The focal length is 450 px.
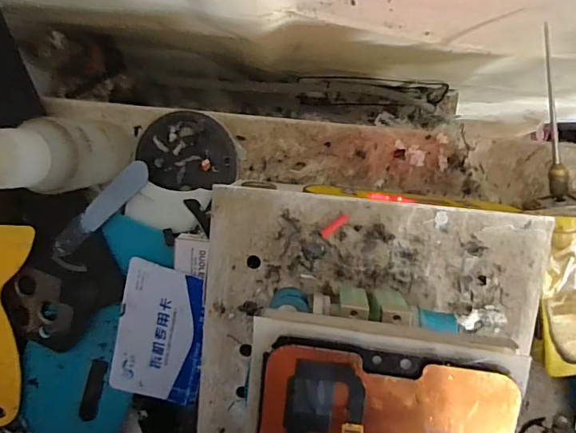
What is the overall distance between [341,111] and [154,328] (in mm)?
331

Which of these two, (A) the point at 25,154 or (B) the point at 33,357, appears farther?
(B) the point at 33,357

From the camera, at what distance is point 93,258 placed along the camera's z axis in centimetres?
25.4

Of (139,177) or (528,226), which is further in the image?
(139,177)

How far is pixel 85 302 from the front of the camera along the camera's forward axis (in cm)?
25.8

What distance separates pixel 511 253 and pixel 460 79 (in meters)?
0.265

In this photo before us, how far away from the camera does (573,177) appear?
9.66 inches

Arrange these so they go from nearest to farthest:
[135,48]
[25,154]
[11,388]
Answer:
1. [25,154]
2. [11,388]
3. [135,48]

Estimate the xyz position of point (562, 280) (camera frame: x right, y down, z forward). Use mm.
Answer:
(135, 31, 228)

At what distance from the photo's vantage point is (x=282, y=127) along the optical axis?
0.252 metres

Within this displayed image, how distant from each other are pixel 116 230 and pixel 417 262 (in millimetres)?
165

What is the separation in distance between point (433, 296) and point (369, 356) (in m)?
0.063

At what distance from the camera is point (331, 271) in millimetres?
184

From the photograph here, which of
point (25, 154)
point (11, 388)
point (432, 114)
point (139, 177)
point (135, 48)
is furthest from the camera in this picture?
point (432, 114)

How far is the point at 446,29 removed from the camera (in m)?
0.256

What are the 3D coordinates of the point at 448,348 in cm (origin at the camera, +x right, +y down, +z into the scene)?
(4.6, 3.8, 13.2)

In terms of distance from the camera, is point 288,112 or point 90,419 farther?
point 288,112

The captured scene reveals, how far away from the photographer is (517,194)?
24.9 centimetres

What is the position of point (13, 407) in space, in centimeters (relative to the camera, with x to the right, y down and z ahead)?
(-17.1, 11.8, 27.5)

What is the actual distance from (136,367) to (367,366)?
0.592 ft

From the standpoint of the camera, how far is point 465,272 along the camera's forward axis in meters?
0.180

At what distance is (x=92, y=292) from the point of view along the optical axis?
0.256 meters

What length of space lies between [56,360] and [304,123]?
20.8cm
